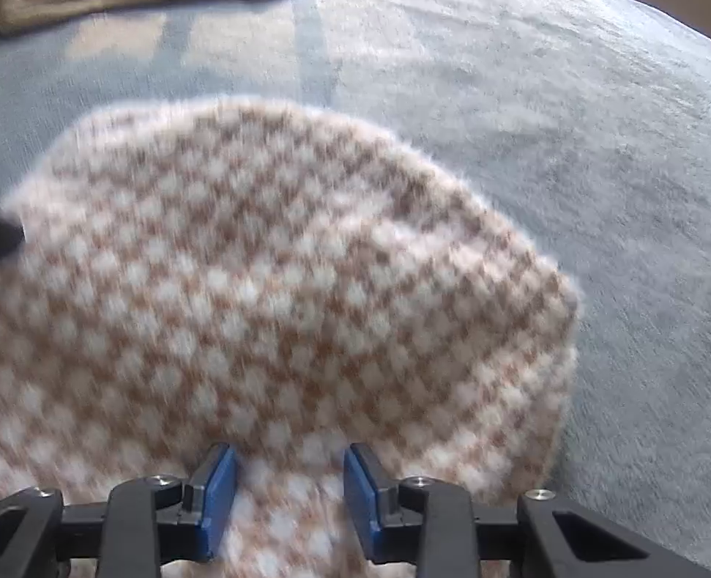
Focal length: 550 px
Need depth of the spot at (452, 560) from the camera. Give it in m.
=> 0.073 m
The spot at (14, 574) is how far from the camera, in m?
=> 0.056 m
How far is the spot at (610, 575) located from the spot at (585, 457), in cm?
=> 21.1 cm
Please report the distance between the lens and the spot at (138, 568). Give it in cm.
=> 6.5 cm
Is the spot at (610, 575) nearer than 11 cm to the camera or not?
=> Yes
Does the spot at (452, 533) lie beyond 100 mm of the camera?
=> No
